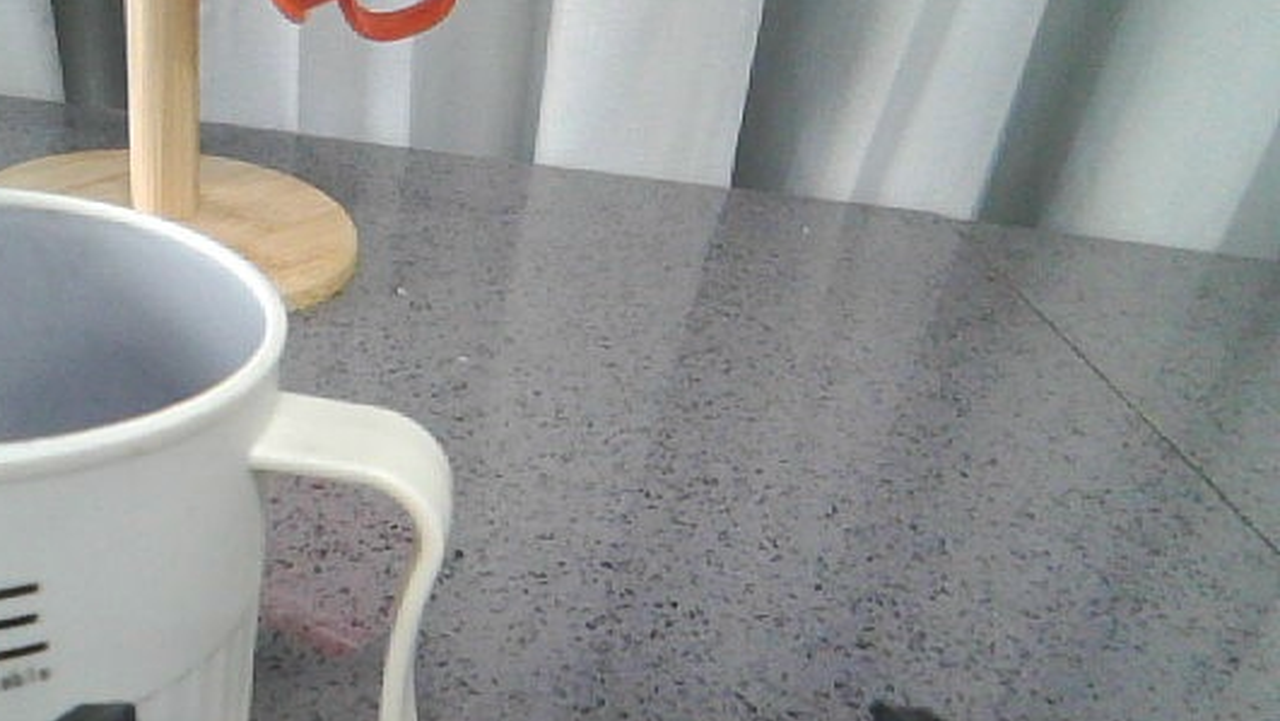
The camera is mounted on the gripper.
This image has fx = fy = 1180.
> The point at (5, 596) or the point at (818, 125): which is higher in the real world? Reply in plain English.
The point at (5, 596) is higher.
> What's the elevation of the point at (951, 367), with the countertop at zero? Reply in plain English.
It's 0.000m up.
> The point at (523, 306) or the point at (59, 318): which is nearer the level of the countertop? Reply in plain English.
It's the point at (523, 306).
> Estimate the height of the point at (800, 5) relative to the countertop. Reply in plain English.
Its height is 0.081m.
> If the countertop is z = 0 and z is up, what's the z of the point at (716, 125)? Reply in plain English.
Its height is 0.029m.
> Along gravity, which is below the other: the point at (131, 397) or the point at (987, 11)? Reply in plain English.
The point at (131, 397) is lower.
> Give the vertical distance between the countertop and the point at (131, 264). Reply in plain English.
It's 0.089m up.
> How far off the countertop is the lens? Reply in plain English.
It's 0.167m up.
